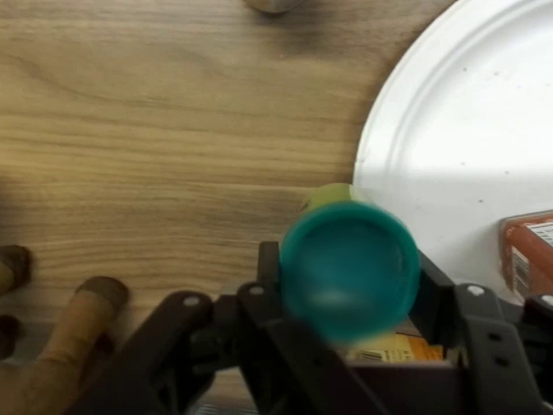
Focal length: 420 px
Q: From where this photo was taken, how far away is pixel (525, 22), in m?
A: 0.202 metres
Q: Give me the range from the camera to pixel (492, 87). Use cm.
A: 22.0 centimetres
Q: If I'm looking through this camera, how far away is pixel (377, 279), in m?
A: 0.147 metres
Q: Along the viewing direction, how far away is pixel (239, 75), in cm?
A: 22.8 centimetres
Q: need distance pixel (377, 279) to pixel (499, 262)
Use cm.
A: 14.3 centimetres
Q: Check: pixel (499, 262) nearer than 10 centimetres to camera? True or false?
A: False
